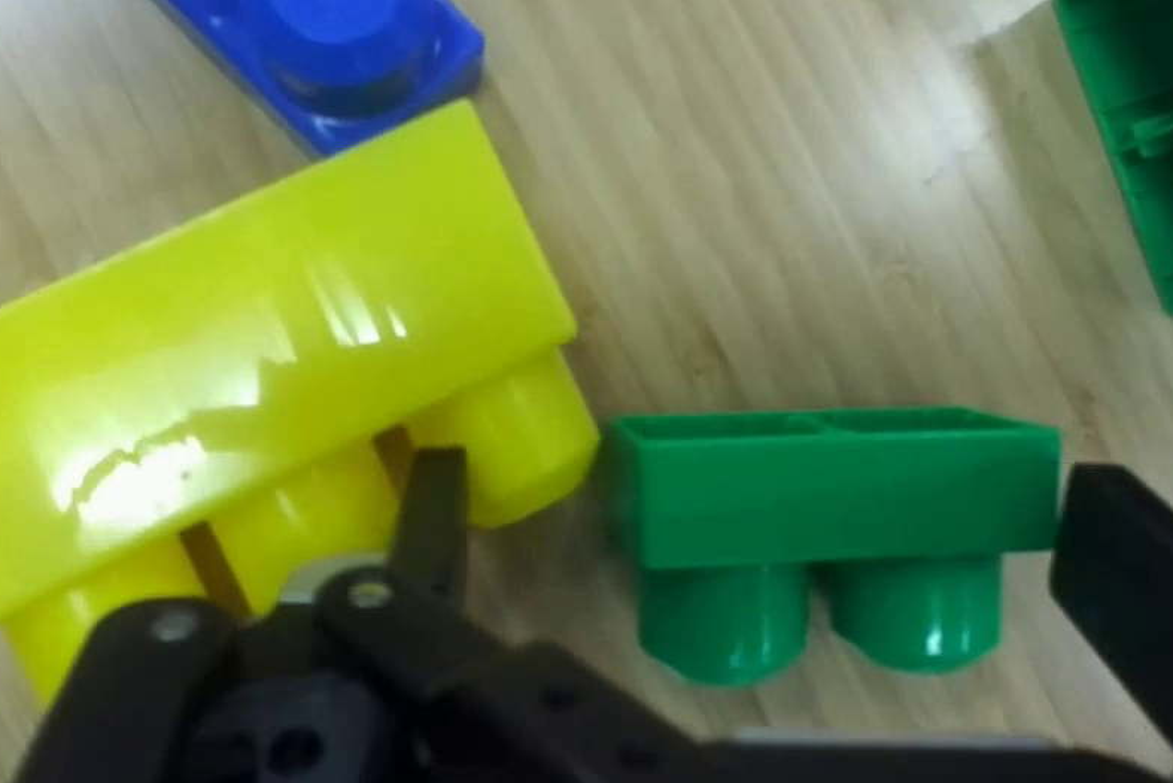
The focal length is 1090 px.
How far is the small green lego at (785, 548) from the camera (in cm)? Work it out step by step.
Actual size ≈ 6.3 cm
Edge pixels: (626, 553), (1052, 540)
Size in the image = √((1052 - 626)² + (553 - 540)²) = 426 px
Depth = focal length · actual size / size in the image = 1090 · 6.3 / 426 = 16.1 cm
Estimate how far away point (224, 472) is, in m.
0.149
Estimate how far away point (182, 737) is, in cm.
9.3
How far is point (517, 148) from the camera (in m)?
0.188
